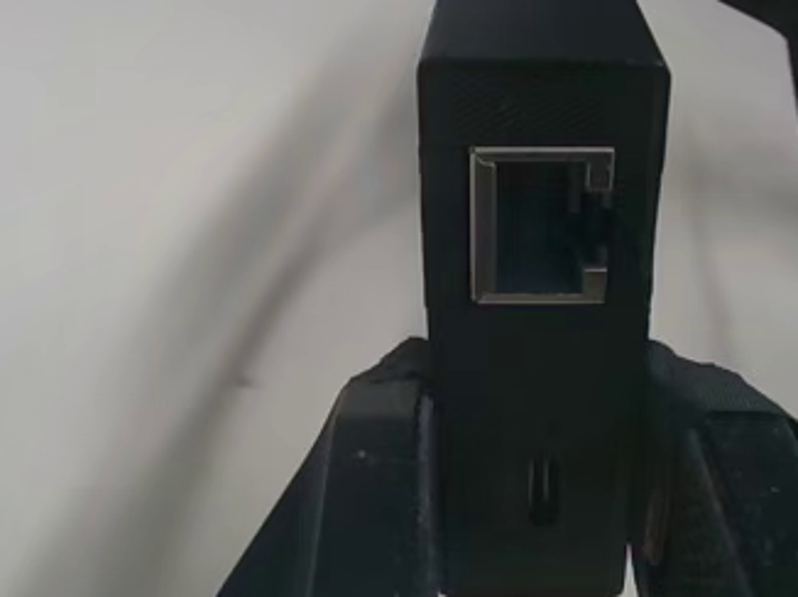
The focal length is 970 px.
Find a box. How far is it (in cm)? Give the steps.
Pixel: (537, 316)
Edge pixels: (424, 271), (652, 271)
Apparent span = 652 - 424 = 228 px
Physical span ~ 2.0 cm
Distance from the camera = focal length * physical span / apparent span = 970 * 2.0 / 228 = 8.5 cm
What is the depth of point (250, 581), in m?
0.066
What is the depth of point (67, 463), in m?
0.190
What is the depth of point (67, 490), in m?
0.185
